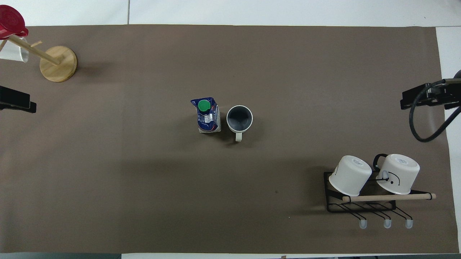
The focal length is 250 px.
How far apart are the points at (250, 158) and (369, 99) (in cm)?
47.1
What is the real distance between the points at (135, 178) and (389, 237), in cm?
87.0
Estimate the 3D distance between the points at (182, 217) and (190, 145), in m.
0.239
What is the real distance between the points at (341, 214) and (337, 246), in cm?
10.6
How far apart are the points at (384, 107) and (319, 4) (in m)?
0.443
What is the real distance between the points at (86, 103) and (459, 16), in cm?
137.8
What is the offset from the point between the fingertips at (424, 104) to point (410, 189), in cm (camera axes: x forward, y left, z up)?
18.3, -10.4, -22.3
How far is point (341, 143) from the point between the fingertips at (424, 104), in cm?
34.4
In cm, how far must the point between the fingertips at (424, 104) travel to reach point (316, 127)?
35.5
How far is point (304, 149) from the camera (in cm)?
84.8
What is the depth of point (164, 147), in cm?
85.0
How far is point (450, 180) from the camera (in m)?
0.837
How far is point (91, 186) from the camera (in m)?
0.835
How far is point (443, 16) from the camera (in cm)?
90.4
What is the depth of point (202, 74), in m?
0.880
